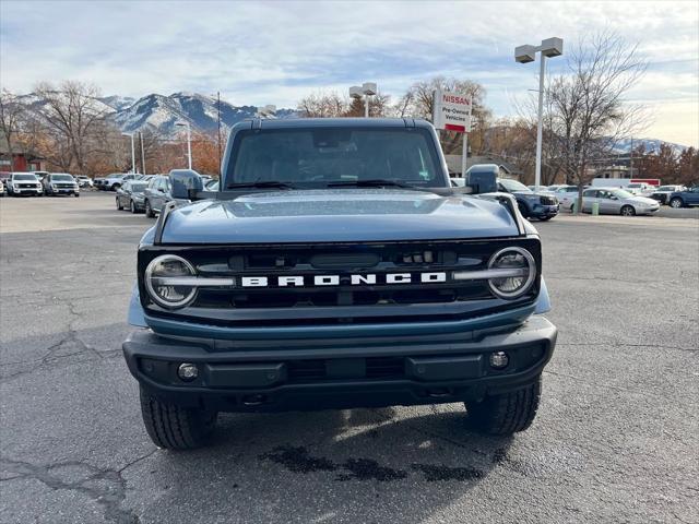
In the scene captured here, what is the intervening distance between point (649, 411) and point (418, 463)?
170 centimetres

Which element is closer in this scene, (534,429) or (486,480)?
(486,480)

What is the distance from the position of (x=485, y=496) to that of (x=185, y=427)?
156 centimetres

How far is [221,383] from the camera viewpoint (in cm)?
224

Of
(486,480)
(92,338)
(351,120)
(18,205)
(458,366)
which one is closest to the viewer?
(458,366)

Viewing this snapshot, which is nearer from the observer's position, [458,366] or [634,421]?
[458,366]

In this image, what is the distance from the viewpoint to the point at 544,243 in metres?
12.9

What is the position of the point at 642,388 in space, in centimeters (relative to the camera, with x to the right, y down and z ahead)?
(212, 91, 387)

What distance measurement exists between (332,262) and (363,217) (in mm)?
274

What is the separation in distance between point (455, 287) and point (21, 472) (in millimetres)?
2486

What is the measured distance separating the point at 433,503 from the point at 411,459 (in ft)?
1.37

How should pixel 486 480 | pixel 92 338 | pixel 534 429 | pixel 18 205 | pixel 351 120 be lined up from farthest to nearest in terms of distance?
pixel 18 205
pixel 92 338
pixel 351 120
pixel 534 429
pixel 486 480

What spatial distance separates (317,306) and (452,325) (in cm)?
59

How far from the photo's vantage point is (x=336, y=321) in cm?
230

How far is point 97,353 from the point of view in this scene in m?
4.81

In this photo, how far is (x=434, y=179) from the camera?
3.85 m

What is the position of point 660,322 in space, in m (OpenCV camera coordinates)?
(3.28, 0.64, 5.65)

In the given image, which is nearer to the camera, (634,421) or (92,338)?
(634,421)

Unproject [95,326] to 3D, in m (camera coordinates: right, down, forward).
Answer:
(-2.69, 0.69, 5.66)

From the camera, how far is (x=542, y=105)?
80.5 ft

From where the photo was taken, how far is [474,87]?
6706 centimetres

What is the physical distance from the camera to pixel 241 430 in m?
3.30

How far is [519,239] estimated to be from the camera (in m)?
2.39
